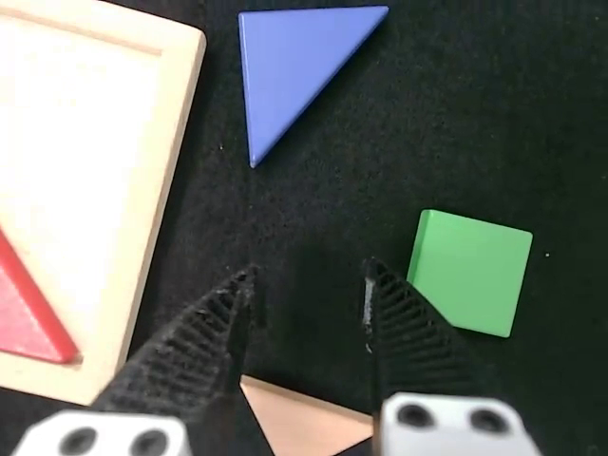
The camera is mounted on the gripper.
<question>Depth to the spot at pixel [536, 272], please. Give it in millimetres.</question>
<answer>148 mm</answer>
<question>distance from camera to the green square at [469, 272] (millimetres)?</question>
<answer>140 mm</answer>
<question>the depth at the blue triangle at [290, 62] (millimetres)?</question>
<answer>136 mm</answer>
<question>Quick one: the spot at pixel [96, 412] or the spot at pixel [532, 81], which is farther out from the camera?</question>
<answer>the spot at pixel [532, 81]</answer>
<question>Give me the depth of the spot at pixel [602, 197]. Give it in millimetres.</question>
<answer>149 mm</answer>
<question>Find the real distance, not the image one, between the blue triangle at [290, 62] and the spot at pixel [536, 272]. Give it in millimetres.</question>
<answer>108 mm</answer>
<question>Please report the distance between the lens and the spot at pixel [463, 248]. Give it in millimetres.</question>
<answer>140 mm</answer>
